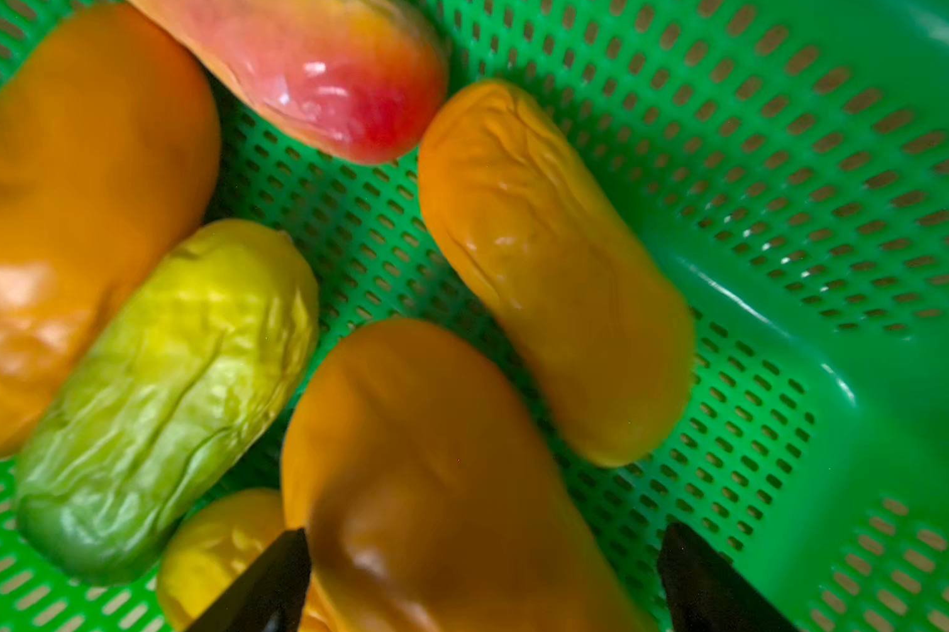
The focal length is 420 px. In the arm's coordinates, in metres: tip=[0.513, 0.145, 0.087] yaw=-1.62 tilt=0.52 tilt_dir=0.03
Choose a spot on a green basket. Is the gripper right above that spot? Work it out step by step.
Green basket: pixel (808, 99)
Spot straight below the gripper: (476, 550)
Error right in the image ≈ 0.074 m
Error up in the image ≈ 0.097 m
Image right, in the arm's axes = (cos(yaw), sin(yaw)) = (cos(-1.62), sin(-1.62)) = (-0.049, -0.999)
Image up, in the arm's axes = (-sin(yaw), cos(yaw)) = (0.999, -0.049)
Move = error right * image right + error up * image up = 0.074 * (-0.049, -0.999) + 0.097 * (0.999, -0.049) = (0.093, -0.079) m
Target = tip + move = (0.513, 0.145) + (0.093, -0.079) = (0.606, 0.066) m
Length of the move = sqrt(0.093^2 + (-0.079)^2) = 0.122 m
Lined up (within 0.02 m)? 0.122 >= 0.02, so no
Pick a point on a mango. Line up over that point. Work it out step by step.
Mango: pixel (284, 12)
Spot straight below the gripper: (476, 550)
Error right in the image ≈ -0.053 m
Error up in the image ≈ 0.126 m
Image right, in the arm's axes = (cos(yaw), sin(yaw)) = (cos(-1.62), sin(-1.62)) = (-0.049, -0.999)
Image up, in the arm's axes = (-sin(yaw), cos(yaw)) = (0.999, -0.049)
Move = error right * image right + error up * image up = -0.053 * (-0.049, -0.999) + 0.126 * (0.999, -0.049) = (0.128, 0.047) m
Target = tip + move = (0.513, 0.145) + (0.128, 0.047) = (0.641, 0.192) m
Length of the move = sqrt(0.128^2 + 0.047^2) = 0.136 m
Lined up to begin with (within 0.02 m)? 0.136 >= 0.02, so no
